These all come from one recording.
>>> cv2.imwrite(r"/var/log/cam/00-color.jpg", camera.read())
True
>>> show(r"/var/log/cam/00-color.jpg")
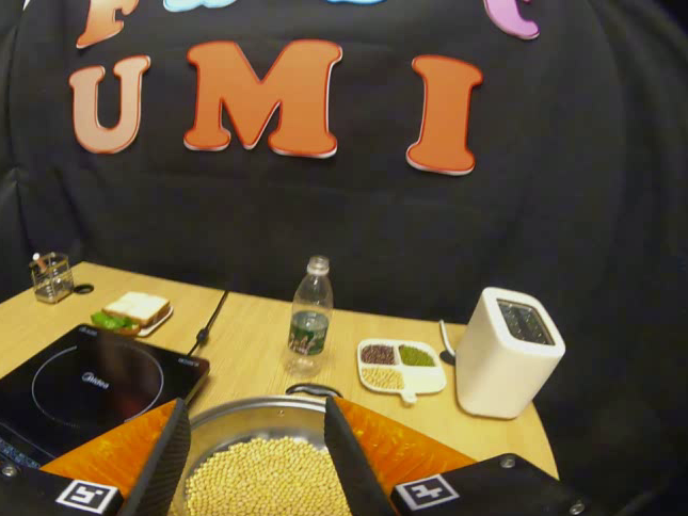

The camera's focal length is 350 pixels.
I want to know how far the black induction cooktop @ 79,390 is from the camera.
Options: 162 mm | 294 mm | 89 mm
294 mm

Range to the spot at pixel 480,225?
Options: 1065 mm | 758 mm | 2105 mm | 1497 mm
758 mm

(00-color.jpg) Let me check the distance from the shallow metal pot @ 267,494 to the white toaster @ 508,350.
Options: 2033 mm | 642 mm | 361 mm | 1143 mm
361 mm

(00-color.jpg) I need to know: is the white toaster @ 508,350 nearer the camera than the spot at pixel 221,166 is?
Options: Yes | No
Yes

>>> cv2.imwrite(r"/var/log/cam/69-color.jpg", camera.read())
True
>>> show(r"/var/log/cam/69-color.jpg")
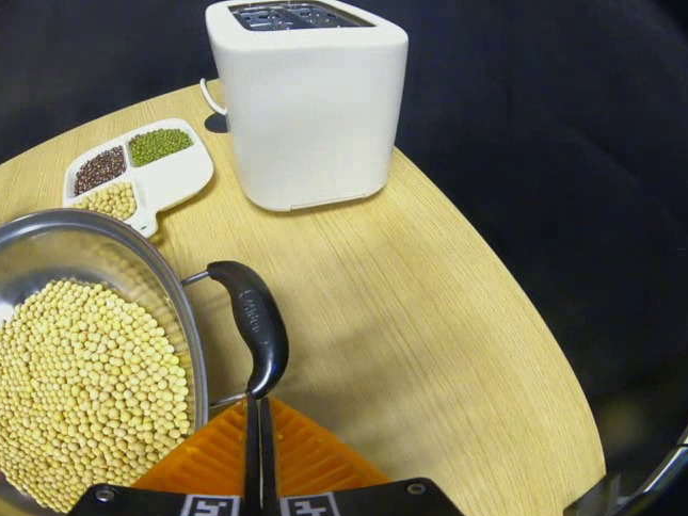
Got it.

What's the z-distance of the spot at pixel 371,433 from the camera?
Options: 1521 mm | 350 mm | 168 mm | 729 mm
168 mm

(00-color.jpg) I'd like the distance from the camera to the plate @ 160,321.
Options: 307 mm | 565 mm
565 mm

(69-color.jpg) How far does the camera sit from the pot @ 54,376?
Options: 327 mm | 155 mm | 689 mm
155 mm

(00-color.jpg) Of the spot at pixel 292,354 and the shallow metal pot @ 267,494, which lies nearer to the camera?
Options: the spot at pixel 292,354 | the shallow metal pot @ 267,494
the shallow metal pot @ 267,494

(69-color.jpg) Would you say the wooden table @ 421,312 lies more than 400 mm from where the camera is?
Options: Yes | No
No

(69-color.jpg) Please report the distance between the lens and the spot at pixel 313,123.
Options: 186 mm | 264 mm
186 mm

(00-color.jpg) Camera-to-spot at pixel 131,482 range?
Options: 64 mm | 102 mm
64 mm

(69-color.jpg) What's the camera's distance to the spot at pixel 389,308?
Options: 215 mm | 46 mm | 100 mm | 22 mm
215 mm

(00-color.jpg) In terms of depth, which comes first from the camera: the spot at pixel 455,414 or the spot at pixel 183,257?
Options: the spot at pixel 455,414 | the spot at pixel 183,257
the spot at pixel 455,414

